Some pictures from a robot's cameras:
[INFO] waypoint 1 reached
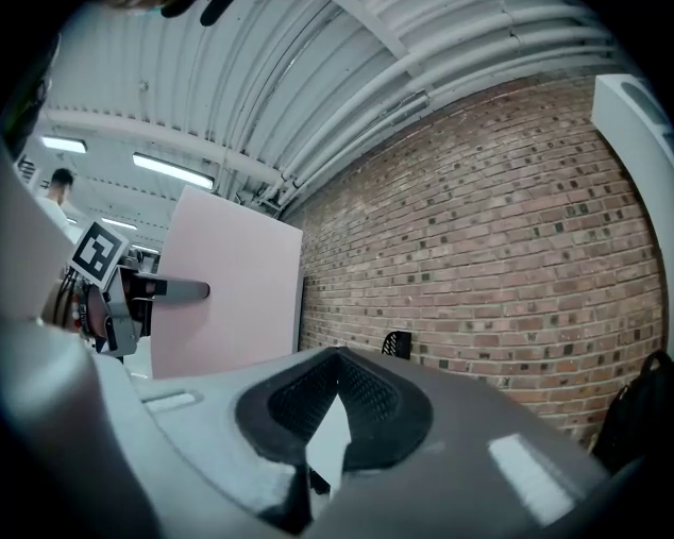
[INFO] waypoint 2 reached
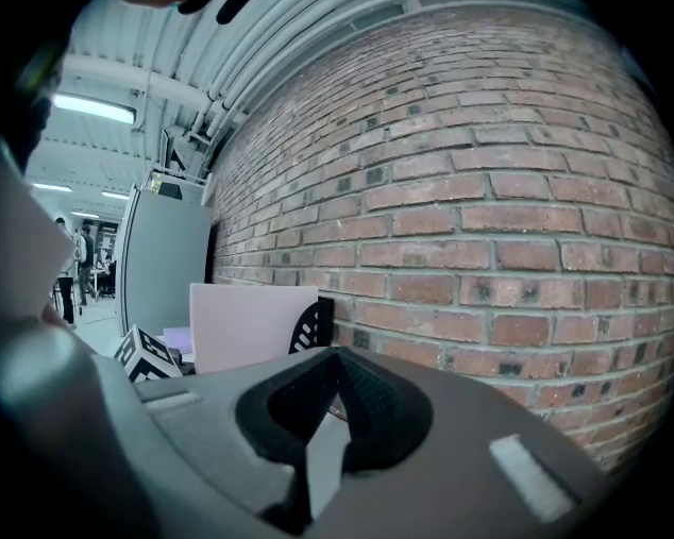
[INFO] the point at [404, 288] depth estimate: 0.3 m
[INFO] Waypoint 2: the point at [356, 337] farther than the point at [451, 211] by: 0.1 m
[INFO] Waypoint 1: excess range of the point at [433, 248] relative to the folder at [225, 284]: 0.5 m
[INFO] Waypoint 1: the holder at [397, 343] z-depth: 0.7 m
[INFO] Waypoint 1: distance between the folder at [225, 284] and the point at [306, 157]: 1.6 m
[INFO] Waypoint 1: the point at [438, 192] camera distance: 0.8 m
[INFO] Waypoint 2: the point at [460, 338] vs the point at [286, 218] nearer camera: The point at [460, 338]
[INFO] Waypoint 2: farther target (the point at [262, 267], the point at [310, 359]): The point at [262, 267]
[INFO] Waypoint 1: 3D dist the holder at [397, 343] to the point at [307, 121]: 2.0 m
